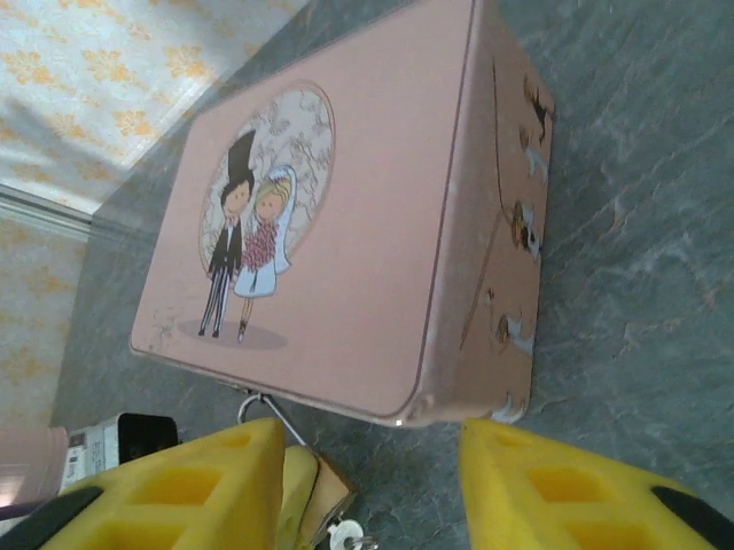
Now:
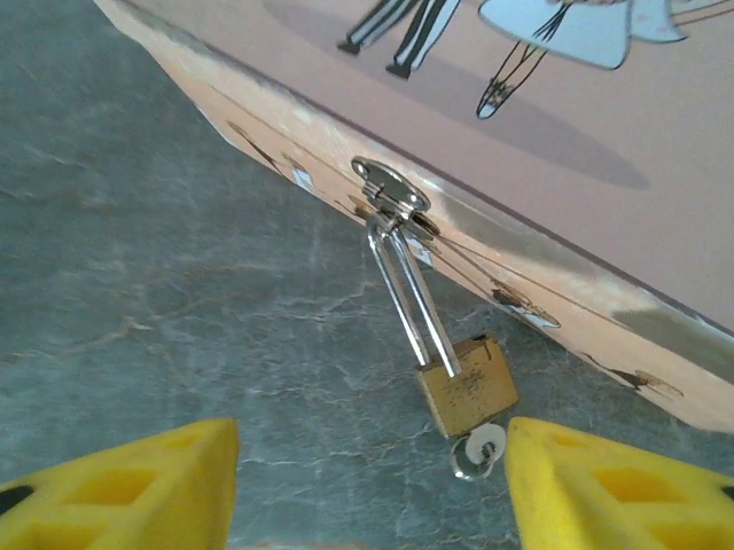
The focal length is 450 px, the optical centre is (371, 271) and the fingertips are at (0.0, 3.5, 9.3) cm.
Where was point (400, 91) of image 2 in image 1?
[217, 344]
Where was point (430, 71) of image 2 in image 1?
[224, 329]
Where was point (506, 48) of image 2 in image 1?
[242, 303]
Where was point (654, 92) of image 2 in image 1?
[285, 296]
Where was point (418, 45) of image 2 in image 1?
[219, 318]
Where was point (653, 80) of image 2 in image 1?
[284, 291]
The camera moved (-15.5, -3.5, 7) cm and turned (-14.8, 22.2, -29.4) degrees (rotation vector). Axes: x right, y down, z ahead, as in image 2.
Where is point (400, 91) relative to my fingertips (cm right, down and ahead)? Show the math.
In image 1: (217, 344)
Lens distortion: small
With the camera's turn undone = (217, 344) rotated by (14.8, -22.2, 29.4) degrees = (-8, 72)
Disparity in x = -8 − 400 = -408 px
Pixels from centre = -8 − 371 = -379 px
Depth = (focal length × move right − pixels from centre × move ahead) / disparity = (450 × (-15.5) − (-379) × 7) / (-408) = (-6975 − (-2653)) / (-408) = -4322 / (-408) = 10.6 cm
Right of the camera = (x − centre x) × depth / focal length = (400 − 371) × 10.6 / 450 = 0.7 cm
Down from the camera = (y − centre y) × depth / focal length = (91 − 271) × 10.6 / 450 = -4.2 cm
Offset = (right, down, depth) − fingertips = (0.7, -4.2, 10.6) − (0.0, 3.5, 9.3) = (0.7, -7.7, 1.3) cm
Between the fingers? no
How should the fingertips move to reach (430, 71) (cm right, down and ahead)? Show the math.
In image 1: (224, 329)
Lens distortion: small
With the camera's turn undone = (224, 329) rotated by (14.8, -22.2, 29.4) degrees = (10, 60)
Disparity in x = 10 − 430 = -420 px
Pixels from centre = 10 − 371 = -361 px
Depth = (focal length × move right − pixels from centre × move ahead) / disparity = (450 × (-15.5) − (-361) × 7) / (-420) = (-6975 − (-2527)) / (-420) = -4448 / (-420) = 10.6 cm
Right of the camera = (x − centre x) × depth / focal length = (430 − 371) × 10.6 / 450 = 1.4 cm
Down from the camera = (y − centre y) × depth / focal length = (71 − 271) × 10.6 / 450 = -4.7 cm
Offset = (right, down, depth) − fingertips = (1.4, -4.7, 10.6) − (0.0, 3.5, 9.3) = (1.4, -8.2, 1.3) cm
Between the fingers? no
